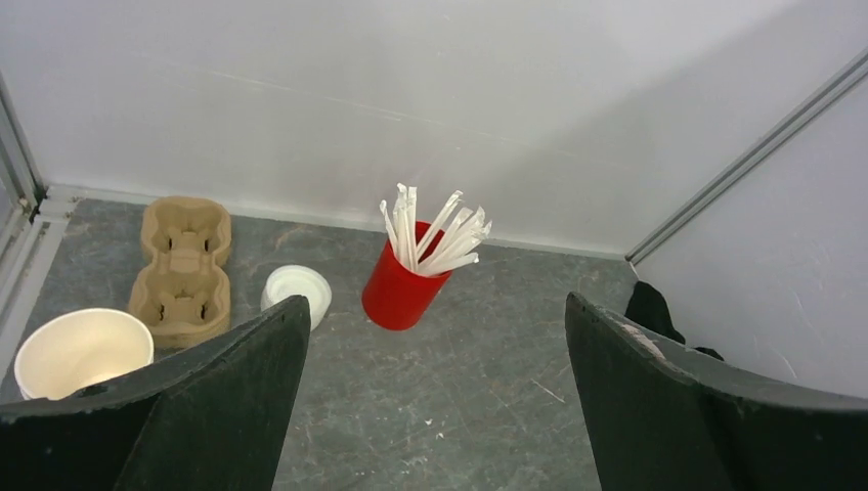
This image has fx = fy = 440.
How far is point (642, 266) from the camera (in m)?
1.096
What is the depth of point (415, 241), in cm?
65.0
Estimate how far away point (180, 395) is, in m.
0.075
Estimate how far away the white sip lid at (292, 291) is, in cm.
60.4
